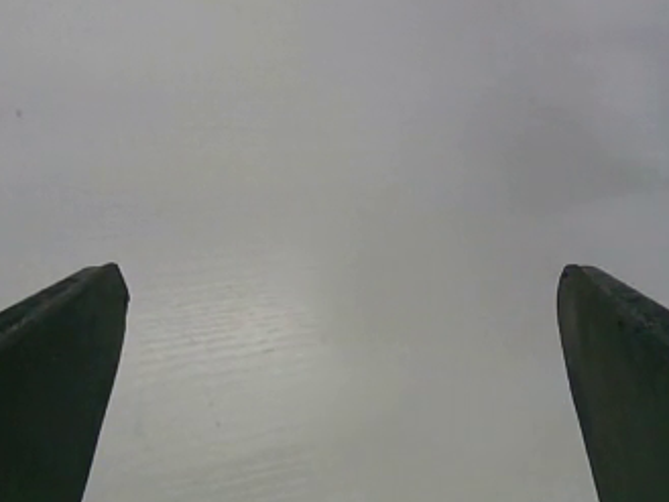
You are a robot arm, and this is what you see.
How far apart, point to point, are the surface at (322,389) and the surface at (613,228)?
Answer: Approx. 0.23 m
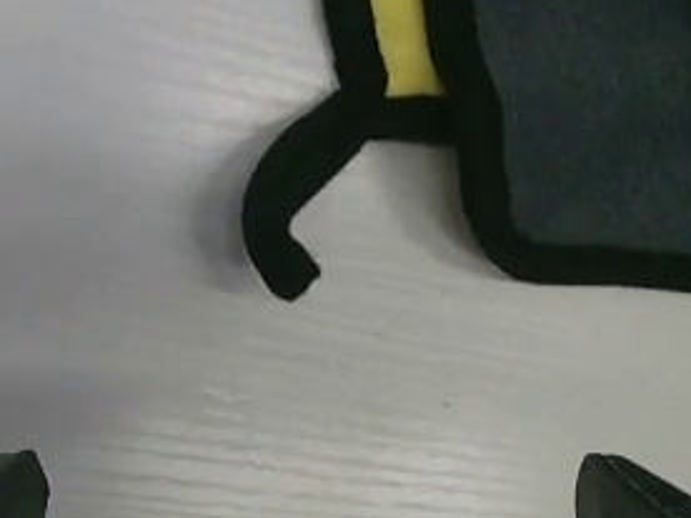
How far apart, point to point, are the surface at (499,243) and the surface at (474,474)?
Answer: Approx. 0.06 m
